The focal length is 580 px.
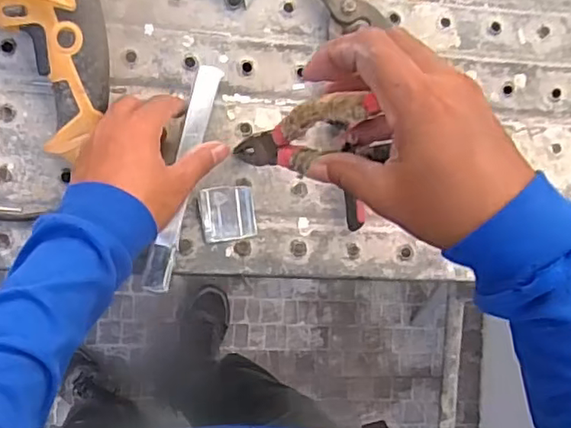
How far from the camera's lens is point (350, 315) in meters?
1.52

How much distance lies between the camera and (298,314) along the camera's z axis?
1494 millimetres

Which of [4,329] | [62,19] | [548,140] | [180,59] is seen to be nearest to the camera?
[4,329]

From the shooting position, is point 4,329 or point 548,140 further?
point 548,140

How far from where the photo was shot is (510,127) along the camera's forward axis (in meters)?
0.61

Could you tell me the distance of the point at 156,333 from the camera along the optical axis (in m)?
1.35

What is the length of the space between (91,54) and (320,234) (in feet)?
0.80

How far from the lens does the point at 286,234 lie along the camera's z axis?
0.52 m

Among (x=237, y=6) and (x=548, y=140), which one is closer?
(x=237, y=6)

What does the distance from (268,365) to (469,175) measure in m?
1.25

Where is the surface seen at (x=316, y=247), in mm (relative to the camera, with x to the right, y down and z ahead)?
(24, 31, 523)

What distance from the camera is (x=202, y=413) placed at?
4.622 feet

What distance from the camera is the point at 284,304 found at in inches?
58.54

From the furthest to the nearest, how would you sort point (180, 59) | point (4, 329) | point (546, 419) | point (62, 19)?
point (180, 59)
point (62, 19)
point (546, 419)
point (4, 329)

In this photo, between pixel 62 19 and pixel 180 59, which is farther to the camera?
pixel 180 59

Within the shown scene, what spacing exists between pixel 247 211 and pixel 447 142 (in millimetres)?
240

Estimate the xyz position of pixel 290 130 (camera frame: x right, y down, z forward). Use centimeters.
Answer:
(0.1, -5.6, 41.1)

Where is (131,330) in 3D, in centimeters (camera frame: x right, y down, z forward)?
(-37.0, 28.1, 132.7)

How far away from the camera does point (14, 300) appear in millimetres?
303

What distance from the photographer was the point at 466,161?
0.29m

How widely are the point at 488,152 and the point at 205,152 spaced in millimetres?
205

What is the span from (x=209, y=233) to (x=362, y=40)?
0.23 meters

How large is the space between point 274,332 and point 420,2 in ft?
3.42
